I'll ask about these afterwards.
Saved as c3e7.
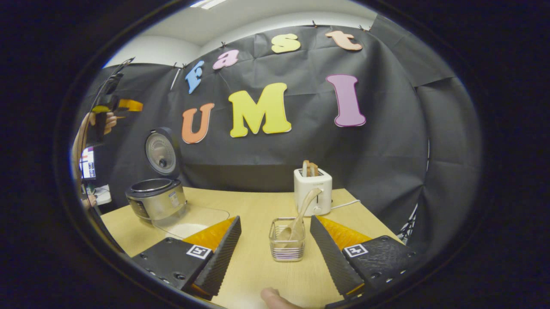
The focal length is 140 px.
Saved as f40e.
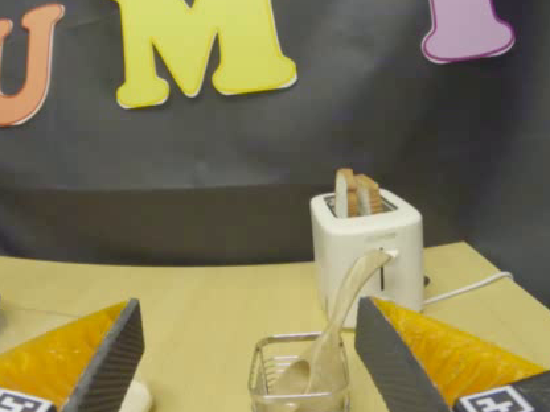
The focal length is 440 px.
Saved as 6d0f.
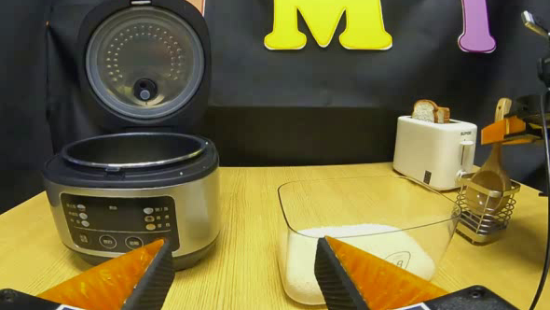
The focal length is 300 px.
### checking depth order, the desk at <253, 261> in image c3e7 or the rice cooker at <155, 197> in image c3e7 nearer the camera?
desk

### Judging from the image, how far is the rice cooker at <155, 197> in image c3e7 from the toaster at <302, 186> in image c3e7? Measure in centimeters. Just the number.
49.8

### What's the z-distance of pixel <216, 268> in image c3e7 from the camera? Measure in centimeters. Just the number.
6.4

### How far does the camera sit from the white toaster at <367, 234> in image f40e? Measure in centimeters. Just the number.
48.8

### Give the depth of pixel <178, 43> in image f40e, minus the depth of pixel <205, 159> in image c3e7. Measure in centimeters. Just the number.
-12.0

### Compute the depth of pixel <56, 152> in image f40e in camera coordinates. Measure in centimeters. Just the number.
82.7

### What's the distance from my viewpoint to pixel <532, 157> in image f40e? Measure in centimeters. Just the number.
63.3

